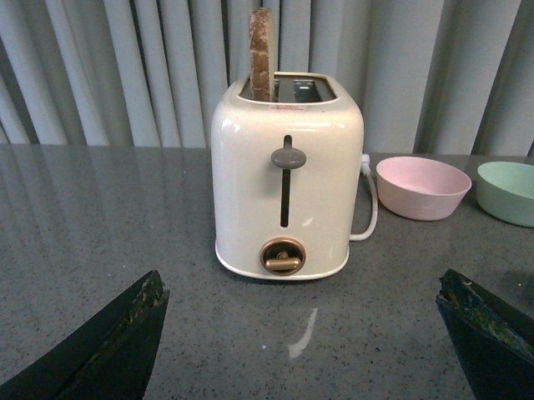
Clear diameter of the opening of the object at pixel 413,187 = 11.4 cm
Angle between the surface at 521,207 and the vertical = 17 degrees
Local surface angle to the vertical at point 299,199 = 1 degree
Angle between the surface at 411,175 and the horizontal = 75 degrees
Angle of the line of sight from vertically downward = 61 degrees
